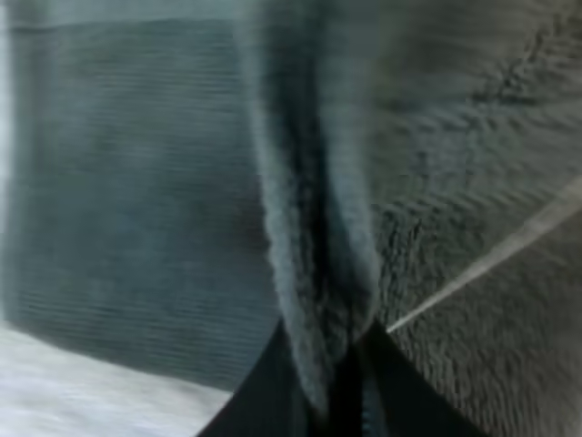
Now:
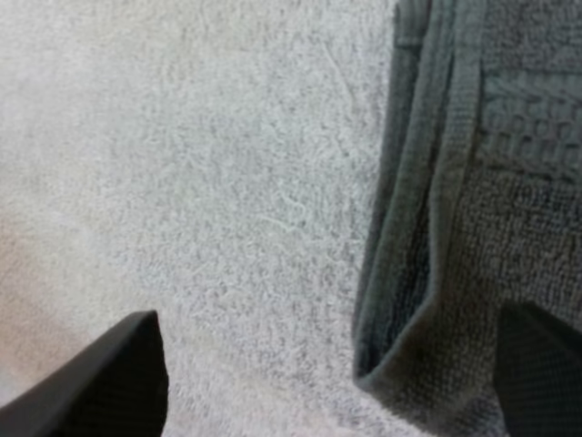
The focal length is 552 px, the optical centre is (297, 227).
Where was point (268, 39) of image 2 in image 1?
out of view
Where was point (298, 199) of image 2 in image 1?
out of view
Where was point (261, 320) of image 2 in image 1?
out of view
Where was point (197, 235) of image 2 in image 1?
out of view
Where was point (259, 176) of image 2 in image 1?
out of view
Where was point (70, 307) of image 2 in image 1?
out of view
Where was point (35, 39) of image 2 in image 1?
out of view
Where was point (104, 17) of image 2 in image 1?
out of view
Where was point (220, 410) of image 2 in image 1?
out of view
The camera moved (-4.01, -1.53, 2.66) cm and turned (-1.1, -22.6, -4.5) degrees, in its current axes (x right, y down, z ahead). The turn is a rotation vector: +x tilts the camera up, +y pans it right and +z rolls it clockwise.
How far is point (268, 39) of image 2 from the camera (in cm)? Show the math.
Same point in image 1: out of view, so can't triangulate
Depth by eye ≈ 21.6 cm
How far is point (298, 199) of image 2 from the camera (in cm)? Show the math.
Same point in image 1: out of view, so can't triangulate
Depth by eye ≈ 21.8 cm
